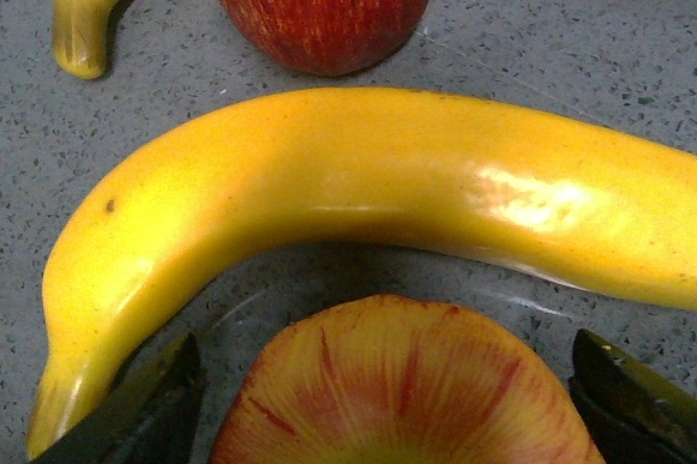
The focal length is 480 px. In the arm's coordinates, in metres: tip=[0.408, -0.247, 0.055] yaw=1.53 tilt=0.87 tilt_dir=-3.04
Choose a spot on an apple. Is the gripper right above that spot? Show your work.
Apple: pixel (407, 423)
Going straight down, the gripper lands at: (375, 338)
Offset right in the image ≈ 0.006 m
Offset up in the image ≈ -0.016 m
Image right, in the arm's axes = (cos(yaw), sin(yaw)) = (cos(1.53), sin(1.53)) = (0.041, 0.999)
Image up, in the arm's axes = (-sin(yaw), cos(yaw)) = (-0.999, 0.041)
Move = offset right * image right + offset up * image up = 0.006 * (0.041, 0.999) + (-0.016) * (-0.999, 0.041) = (0.016, 0.005) m
Target = tip + move = (0.408, -0.247) + (0.016, 0.005) = (0.424, -0.242) m
Length of the move = sqrt(0.016^2 + 0.005^2) = 0.017 m
Lined up (within 0.02 m)? 0.017 < 0.02, so yes
